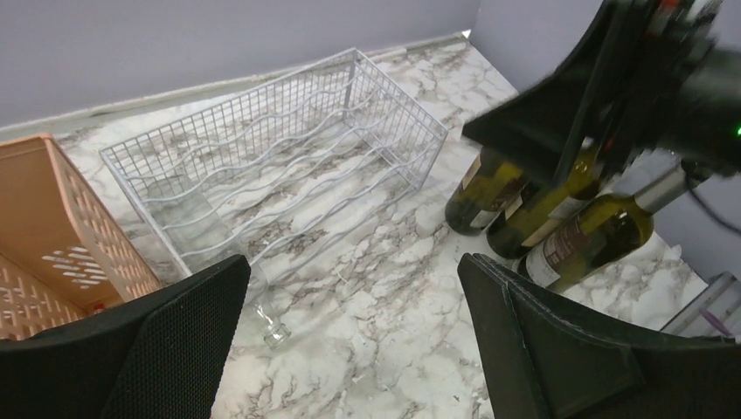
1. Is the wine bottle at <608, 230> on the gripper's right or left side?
Right, that's it.
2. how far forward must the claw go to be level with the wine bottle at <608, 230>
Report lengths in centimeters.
Estimated 18 cm.
